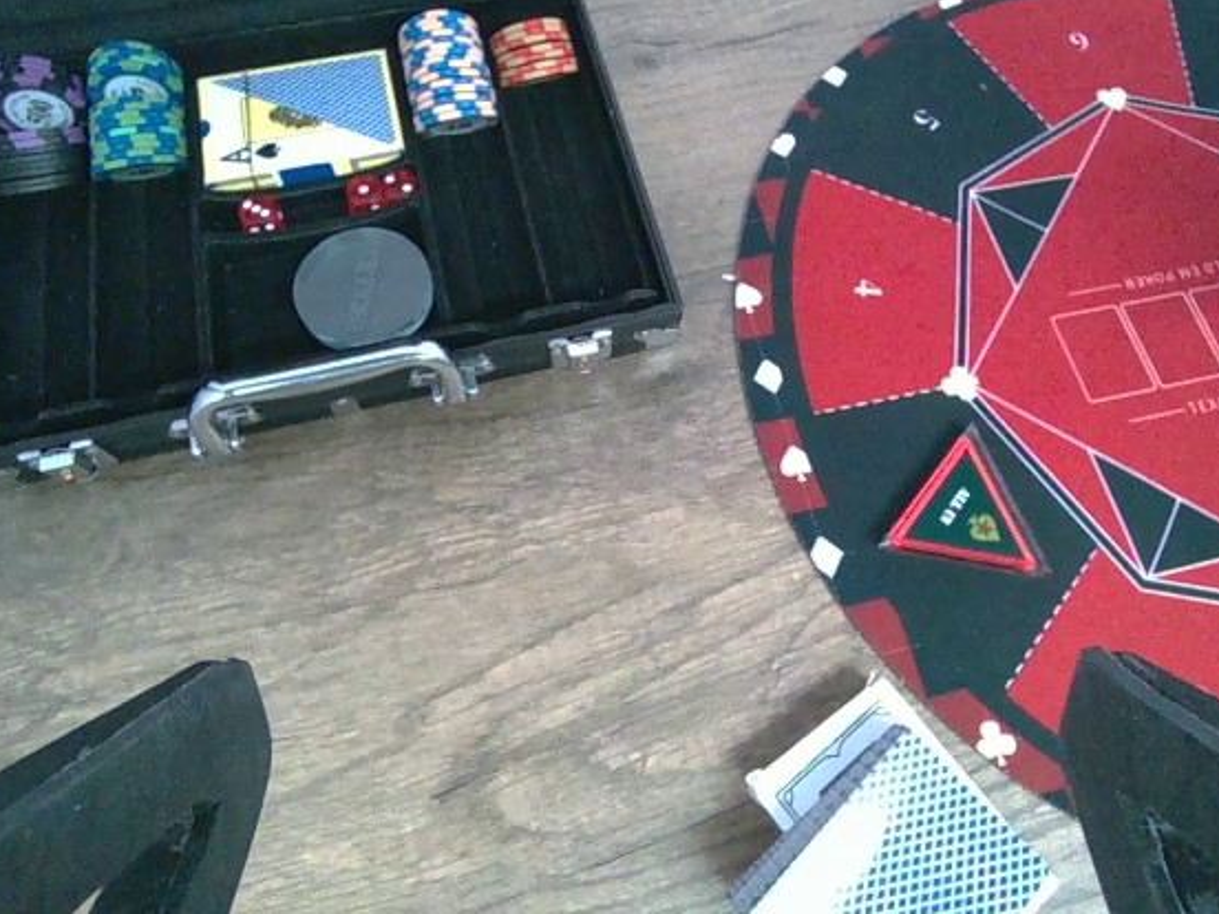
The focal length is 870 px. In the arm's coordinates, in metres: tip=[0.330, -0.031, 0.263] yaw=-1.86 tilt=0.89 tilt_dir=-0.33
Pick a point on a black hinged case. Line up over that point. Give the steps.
Black hinged case: pixel (124, 327)
Spot straight below the gripper: (635, 779)
Offset right in the image ≈ -0.224 m
Offset up in the image ≈ 0.180 m
Image right, in the arm's axes = (cos(yaw), sin(yaw)) = (cos(-1.86), sin(-1.86)) = (-0.285, -0.958)
Image up, in the arm's axes = (-sin(yaw), cos(yaw)) = (0.958, -0.285)
Move = offset right × image right + offset up × image up = -0.224 × (-0.285, -0.958) + 0.180 × (0.958, -0.285) = (0.236, 0.163) m
Target = tip + move = (0.330, -0.031) + (0.236, 0.163) = (0.566, 0.132) m
Distance to move = √(0.236² + 0.163²) = 0.287 m
Already lined up (within 0.02 m)? 0.287 ≥ 0.02, so no
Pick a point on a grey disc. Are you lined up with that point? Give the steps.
Grey disc: pixel (365, 290)
Spot straight below the gripper: (635, 779)
Offset right in the image ≈ -0.120 m
Offset up in the image ≈ 0.198 m
Image right, in the arm's axes = (cos(yaw), sin(yaw)) = (cos(-1.86), sin(-1.86)) = (-0.285, -0.958)
Image up, in the arm's axes = (-sin(yaw), cos(yaw)) = (0.958, -0.285)
Move = offset right × image right + offset up × image up = -0.120 × (-0.285, -0.958) + 0.198 × (0.958, -0.285) = (0.224, 0.059) m
Target = tip + move = (0.330, -0.031) + (0.224, 0.059) = (0.554, 0.028) m
Distance to move = √(0.224² + 0.059²) = 0.232 m
Lined up (within 0.02 m)? 0.232 ≥ 0.02, so no
